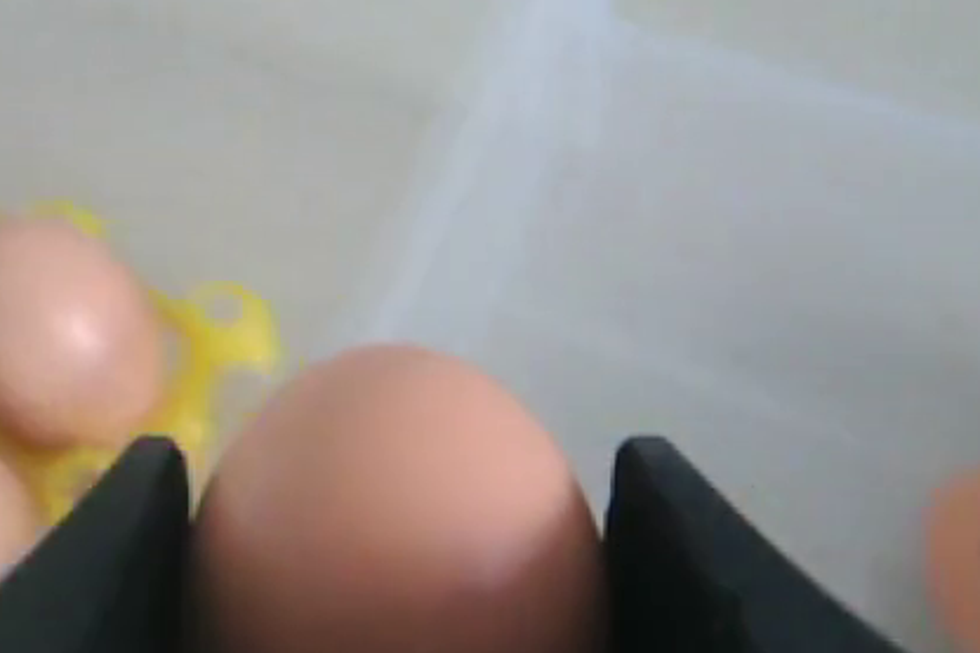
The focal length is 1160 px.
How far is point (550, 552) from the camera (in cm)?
9.8
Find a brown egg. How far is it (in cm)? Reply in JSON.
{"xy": [394, 616], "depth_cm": 9.1}
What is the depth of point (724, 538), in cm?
9.4
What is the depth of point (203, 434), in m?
0.269
